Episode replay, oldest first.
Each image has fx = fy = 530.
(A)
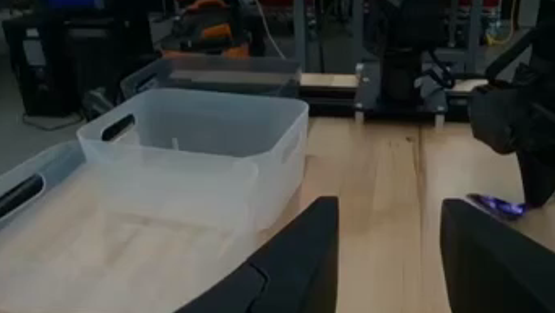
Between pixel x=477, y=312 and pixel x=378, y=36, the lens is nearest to pixel x=477, y=312.
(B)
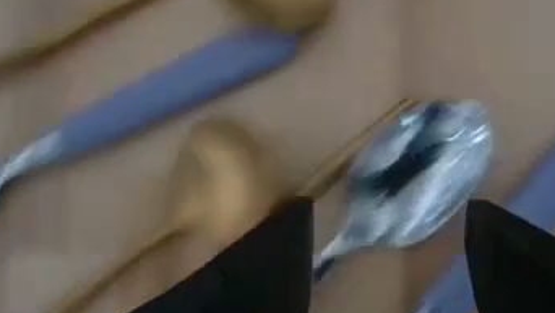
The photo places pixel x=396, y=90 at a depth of 6.8 inches.
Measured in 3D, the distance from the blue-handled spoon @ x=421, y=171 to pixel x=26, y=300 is 5.4 inches.
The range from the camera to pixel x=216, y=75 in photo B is 7.1 inches.
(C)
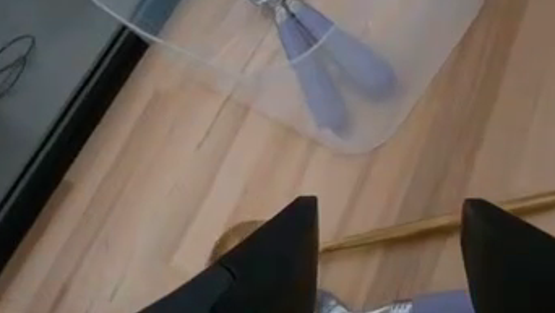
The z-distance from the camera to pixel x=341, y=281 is 9.1 inches.
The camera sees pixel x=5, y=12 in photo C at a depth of 117.3 inches.
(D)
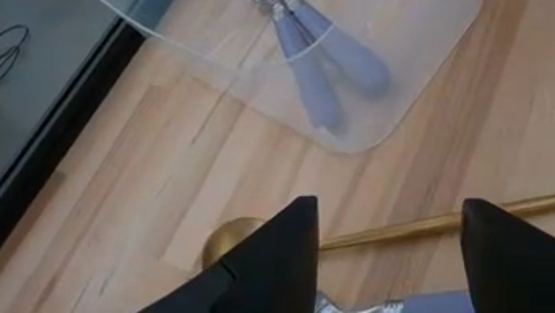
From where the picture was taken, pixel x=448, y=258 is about 8.3 inches away.
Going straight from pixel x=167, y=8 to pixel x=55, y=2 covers 98.2 inches.
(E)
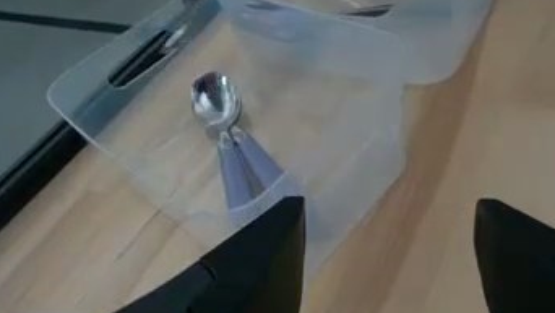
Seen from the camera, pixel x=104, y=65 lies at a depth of 14.6 inches.
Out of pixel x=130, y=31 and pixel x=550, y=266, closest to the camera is pixel x=550, y=266.
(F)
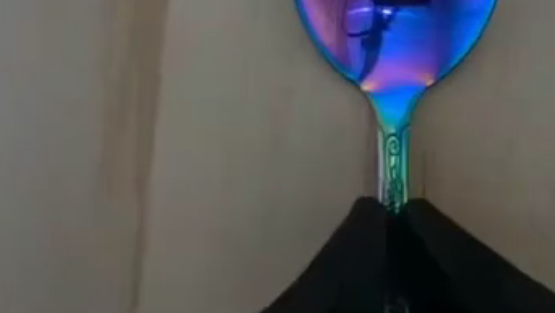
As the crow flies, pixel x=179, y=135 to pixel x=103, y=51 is 0.9 inches.
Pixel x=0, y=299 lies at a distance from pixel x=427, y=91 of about 3.8 inches.
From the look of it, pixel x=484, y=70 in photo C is 9.7 inches from the camera.
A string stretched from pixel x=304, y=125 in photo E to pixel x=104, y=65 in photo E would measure 5.5 inches.
